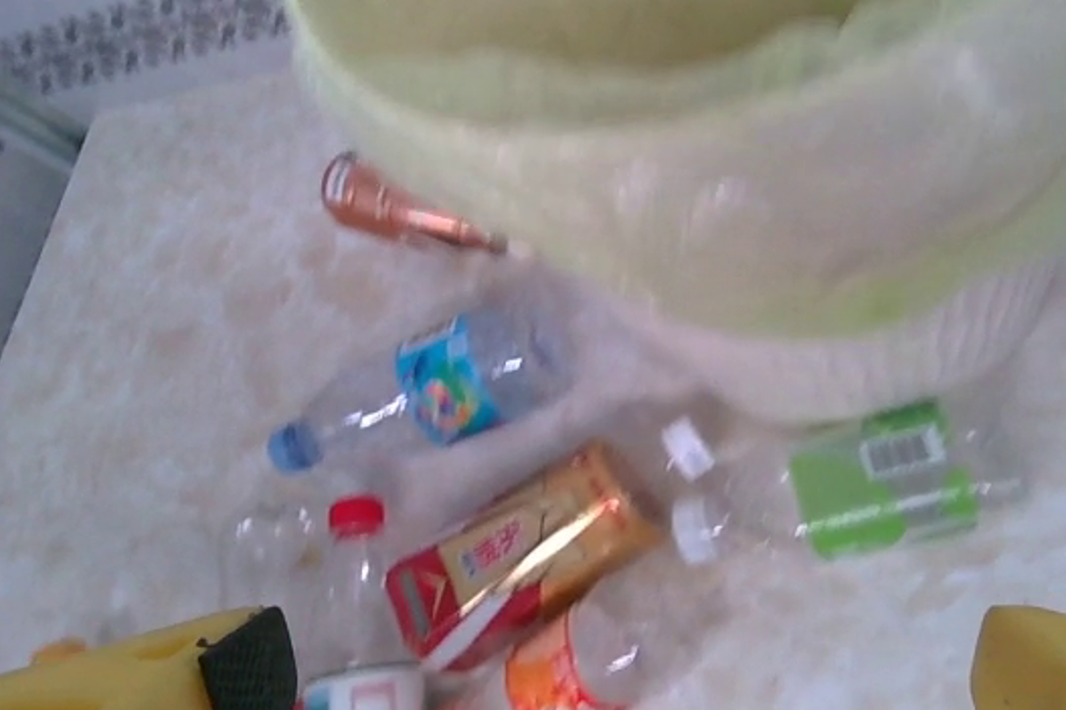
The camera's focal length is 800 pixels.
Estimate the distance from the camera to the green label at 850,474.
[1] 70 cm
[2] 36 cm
2
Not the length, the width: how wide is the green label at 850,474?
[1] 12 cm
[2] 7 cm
2
